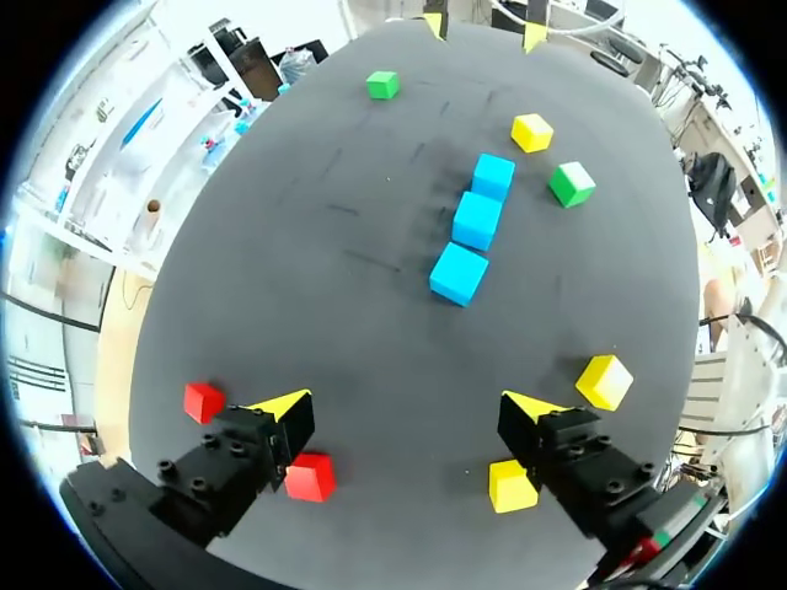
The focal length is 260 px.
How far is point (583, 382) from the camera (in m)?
0.155
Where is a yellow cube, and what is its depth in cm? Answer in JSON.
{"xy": [605, 381], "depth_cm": 13.4}
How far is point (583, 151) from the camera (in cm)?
21.2
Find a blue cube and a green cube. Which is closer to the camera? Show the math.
Blue cube: pixel (458, 273), depth: about 16.5 cm
Green cube: pixel (384, 82), depth: about 23.2 cm
Depths: 16.5 < 23.2
Closer: blue cube
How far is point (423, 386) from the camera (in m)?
0.179
